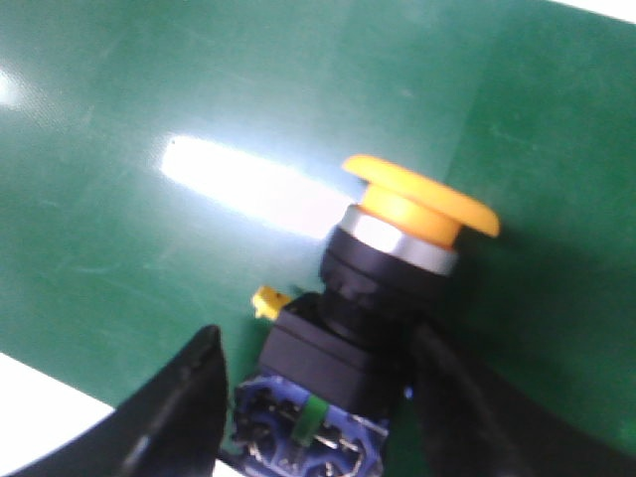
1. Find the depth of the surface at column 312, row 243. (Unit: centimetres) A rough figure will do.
14 centimetres
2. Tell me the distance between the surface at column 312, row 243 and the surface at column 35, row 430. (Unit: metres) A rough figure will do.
0.11 metres
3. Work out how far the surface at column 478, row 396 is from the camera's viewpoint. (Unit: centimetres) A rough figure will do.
8 centimetres
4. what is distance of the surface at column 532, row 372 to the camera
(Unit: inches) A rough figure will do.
5 inches
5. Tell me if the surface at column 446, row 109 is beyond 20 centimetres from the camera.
No
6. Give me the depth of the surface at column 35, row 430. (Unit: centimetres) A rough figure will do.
15 centimetres
